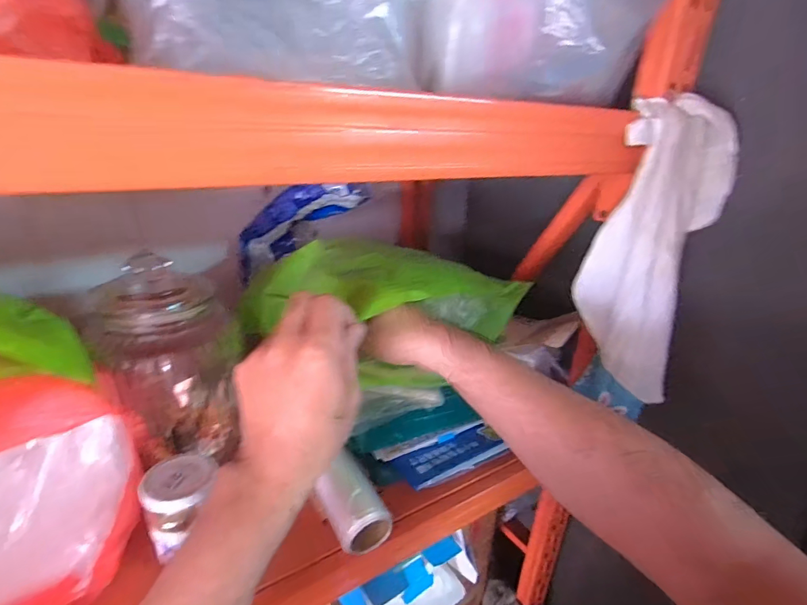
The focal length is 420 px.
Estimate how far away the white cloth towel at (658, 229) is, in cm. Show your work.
Endpoints: (701, 97), (611, 376)
True span ≈ 28.2 cm
Span in pixels = sqrt((701 - 611)^2 + (376 - 97)^2) = 293 px
Distance = focal length * true span / span in pixels = 420 * 28.2 / 293 = 40.4 cm
